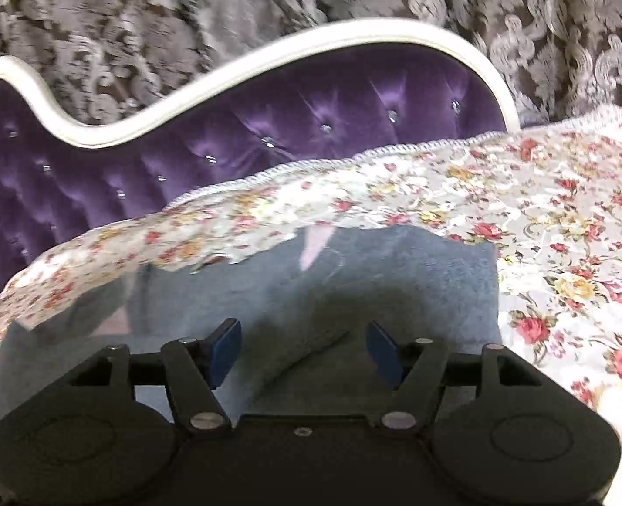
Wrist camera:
The camera sees the spot at pixel (288, 226) at a depth of 32.6 cm.
Seen from the camera, the spot at pixel (91, 242) lies at a depth of 41.1 cm.
The bedspread @ (562, 248) sits 19.3 cm from the camera.
